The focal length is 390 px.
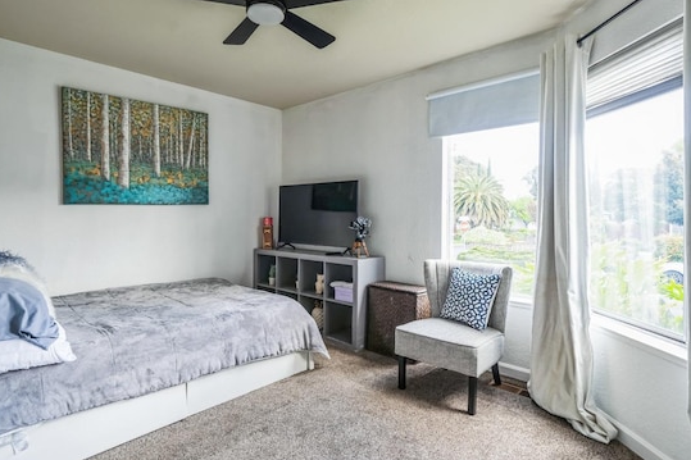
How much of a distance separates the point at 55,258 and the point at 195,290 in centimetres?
110

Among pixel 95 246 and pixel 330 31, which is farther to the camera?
pixel 95 246

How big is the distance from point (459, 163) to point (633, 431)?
6.91 feet

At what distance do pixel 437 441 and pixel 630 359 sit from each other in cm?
109

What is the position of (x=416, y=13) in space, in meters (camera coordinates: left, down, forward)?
(-0.44, -1.36, 2.45)

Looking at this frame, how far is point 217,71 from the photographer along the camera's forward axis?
3380mm

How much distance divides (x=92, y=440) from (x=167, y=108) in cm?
283

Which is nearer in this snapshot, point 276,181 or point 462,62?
point 462,62

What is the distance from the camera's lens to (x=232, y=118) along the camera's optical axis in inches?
165

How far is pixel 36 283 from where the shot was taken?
2035mm

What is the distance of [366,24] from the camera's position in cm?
259

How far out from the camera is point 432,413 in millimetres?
2335

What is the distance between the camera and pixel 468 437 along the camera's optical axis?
6.85 feet

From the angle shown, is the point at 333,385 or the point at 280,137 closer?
the point at 333,385

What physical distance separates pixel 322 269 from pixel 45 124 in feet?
8.80

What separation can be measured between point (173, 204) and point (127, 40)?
1458 millimetres

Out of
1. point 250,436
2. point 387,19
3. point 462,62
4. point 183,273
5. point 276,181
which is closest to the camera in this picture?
point 250,436

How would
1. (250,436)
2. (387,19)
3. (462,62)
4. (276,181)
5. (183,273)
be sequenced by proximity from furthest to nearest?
1. (276,181)
2. (183,273)
3. (462,62)
4. (387,19)
5. (250,436)

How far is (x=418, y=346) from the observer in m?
2.54

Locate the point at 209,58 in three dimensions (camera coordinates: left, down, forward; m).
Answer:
(1.10, -1.38, 3.10)

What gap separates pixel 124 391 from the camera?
6.47 ft

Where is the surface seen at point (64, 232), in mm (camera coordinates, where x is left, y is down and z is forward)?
(2280, 21, 3079)

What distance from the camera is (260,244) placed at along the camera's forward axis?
446 cm
